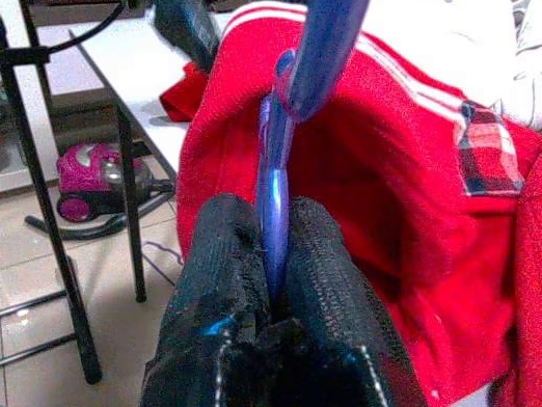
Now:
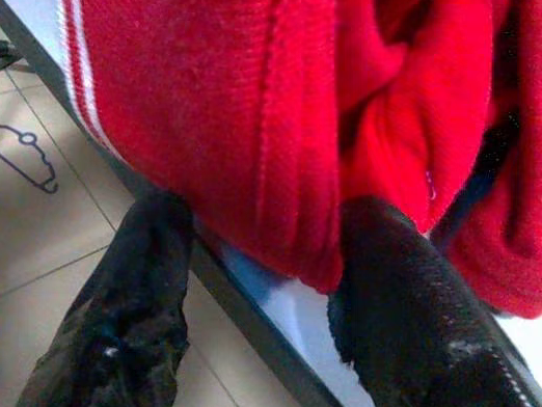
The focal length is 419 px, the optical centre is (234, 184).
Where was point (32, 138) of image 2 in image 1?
hidden
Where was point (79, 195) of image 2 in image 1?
hidden
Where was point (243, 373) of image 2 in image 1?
out of view
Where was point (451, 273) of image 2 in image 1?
on the gripper
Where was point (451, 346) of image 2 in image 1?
on the gripper
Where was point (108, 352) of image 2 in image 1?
on the gripper
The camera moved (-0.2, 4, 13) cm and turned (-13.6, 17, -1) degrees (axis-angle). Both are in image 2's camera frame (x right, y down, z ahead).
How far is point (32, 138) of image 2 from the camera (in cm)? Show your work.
Match in image 1: hidden, so can't triangulate
Depth ≈ 94.1 cm
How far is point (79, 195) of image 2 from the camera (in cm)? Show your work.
Match in image 1: hidden, so can't triangulate
Depth ≈ 89.9 cm
